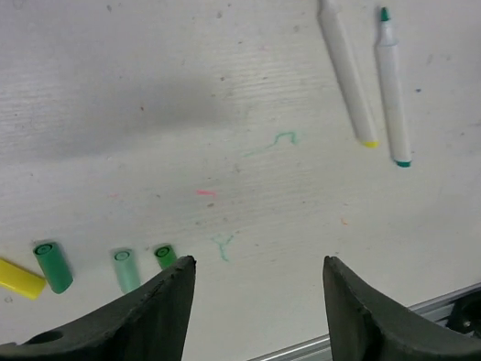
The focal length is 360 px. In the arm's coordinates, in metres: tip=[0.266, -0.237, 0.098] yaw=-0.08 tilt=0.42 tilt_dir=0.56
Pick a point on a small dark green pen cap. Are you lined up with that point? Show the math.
Small dark green pen cap: at (53, 264)
Where the gripper would land: (219, 165)
Offset right in the picture ≈ -0.104 m
Offset up in the picture ≈ -0.043 m
Picture right, in the arm's axes = (cos(yaw), sin(yaw)) = (cos(-0.08), sin(-0.08)) = (0.997, -0.080)
Picture up, in the arm's axes = (-sin(yaw), cos(yaw)) = (0.080, 0.997)
Move = offset right × picture right + offset up × picture up = -0.104 × (0.997, -0.080) + (-0.043) × (0.080, 0.997) = (-0.107, -0.035) m
Target = tip + move = (0.266, -0.237) + (-0.107, -0.035) = (0.159, -0.272) m
Distance to move = √((-0.107)² + (-0.035)²) = 0.113 m
Lined up (within 0.02 m)? 0.113 ≥ 0.02, so no
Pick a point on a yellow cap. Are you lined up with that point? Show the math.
Yellow cap: at (2, 273)
Where the gripper would land: (219, 165)
Offset right in the picture ≈ -0.130 m
Offset up in the picture ≈ -0.043 m
Picture right, in the arm's axes = (cos(yaw), sin(yaw)) = (cos(-0.08), sin(-0.08)) = (0.997, -0.080)
Picture up, in the arm's axes = (-sin(yaw), cos(yaw)) = (0.080, 0.997)
Move = offset right × picture right + offset up × picture up = -0.130 × (0.997, -0.080) + (-0.043) × (0.080, 0.997) = (-0.133, -0.032) m
Target = tip + move = (0.266, -0.237) + (-0.133, -0.032) = (0.133, -0.269) m
Distance to move = √((-0.133)² + (-0.032)²) = 0.137 m
Lined up (within 0.02 m)? 0.137 ≥ 0.02, so no
